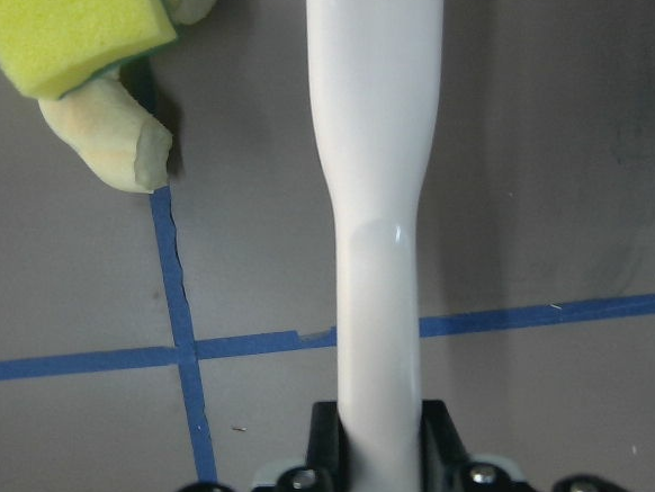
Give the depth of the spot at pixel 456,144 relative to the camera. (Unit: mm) Approx. 231 millimeters
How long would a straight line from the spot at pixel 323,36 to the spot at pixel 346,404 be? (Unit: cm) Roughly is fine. Approx. 10 centimeters
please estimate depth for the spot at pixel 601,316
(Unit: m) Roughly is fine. Approx. 0.24 meters
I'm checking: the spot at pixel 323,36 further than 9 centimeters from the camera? Yes
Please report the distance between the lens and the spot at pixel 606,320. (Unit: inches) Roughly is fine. Approx. 10 inches
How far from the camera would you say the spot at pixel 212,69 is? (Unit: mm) Approx. 230 millimeters
